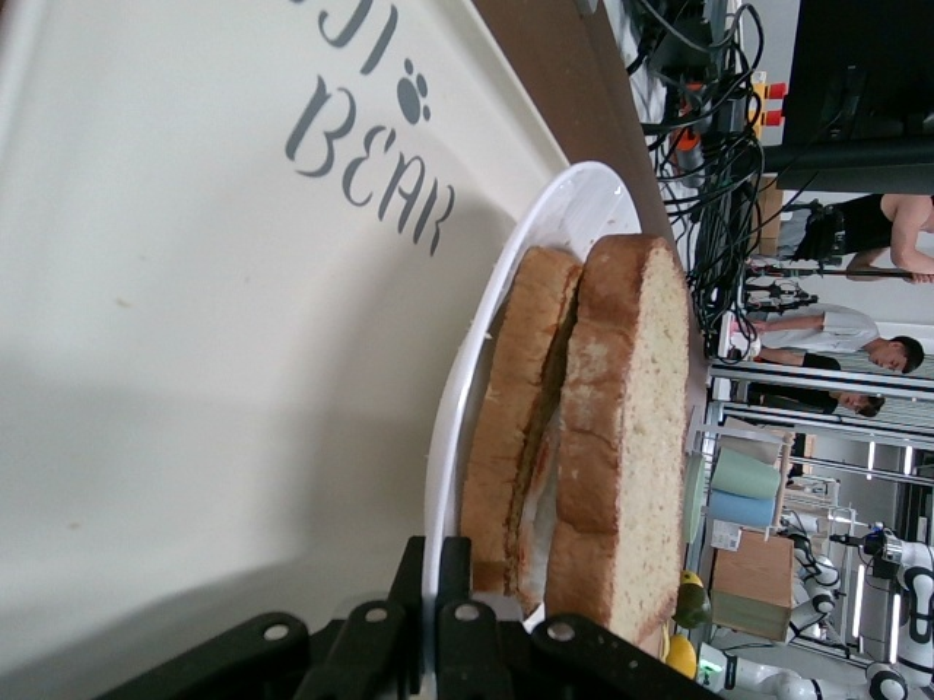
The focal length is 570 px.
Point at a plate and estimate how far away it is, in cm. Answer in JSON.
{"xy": [585, 204], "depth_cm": 19.7}
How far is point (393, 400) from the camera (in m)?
0.189
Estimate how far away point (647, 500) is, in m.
0.171
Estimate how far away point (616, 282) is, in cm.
15.7
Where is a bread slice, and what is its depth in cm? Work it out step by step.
Location: (527, 372)
Edge pixels: (480, 412), (542, 426)
Size in pixels = √((542 − 480)² + (426 − 412)²) = 64 px
Physical size ≈ 1.8 cm
Distance = focal length × physical size ÷ size in pixels = 570 × 1.8 ÷ 64 = 16.0 cm
